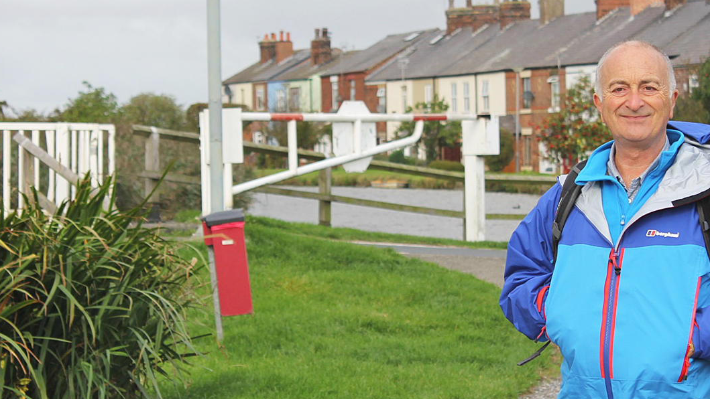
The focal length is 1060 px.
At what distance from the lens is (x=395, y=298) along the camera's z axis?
10.1 meters

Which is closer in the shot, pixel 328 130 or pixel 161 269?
pixel 161 269

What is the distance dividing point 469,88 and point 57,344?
57172 millimetres

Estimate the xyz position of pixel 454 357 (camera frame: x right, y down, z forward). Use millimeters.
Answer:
(738, 1167, 7865)

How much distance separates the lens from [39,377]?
5544 millimetres

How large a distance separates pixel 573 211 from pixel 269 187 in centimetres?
1251

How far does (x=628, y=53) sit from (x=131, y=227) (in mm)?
4276

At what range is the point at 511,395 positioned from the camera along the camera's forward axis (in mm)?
6931

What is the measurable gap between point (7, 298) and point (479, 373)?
10.9 feet

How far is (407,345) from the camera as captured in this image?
8104mm

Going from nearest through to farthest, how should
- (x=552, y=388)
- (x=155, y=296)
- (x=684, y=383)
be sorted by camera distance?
(x=684, y=383)
(x=155, y=296)
(x=552, y=388)

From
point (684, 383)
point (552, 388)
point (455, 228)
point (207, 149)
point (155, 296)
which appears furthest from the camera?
point (455, 228)

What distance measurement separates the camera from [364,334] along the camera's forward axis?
8527mm

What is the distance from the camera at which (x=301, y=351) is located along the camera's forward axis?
7.80 meters

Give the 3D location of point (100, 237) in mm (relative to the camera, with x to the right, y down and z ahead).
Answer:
(-1446, 215, 5979)

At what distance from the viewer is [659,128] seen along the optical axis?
9.64ft

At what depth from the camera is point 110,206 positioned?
651 centimetres

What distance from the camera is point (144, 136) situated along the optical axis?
16889mm

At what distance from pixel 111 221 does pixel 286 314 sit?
9.82 feet

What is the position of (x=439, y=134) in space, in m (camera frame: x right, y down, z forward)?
(4.80, -3.72, 60.17)

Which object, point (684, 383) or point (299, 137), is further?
point (299, 137)

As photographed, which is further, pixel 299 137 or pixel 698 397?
pixel 299 137

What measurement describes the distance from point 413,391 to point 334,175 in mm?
47592
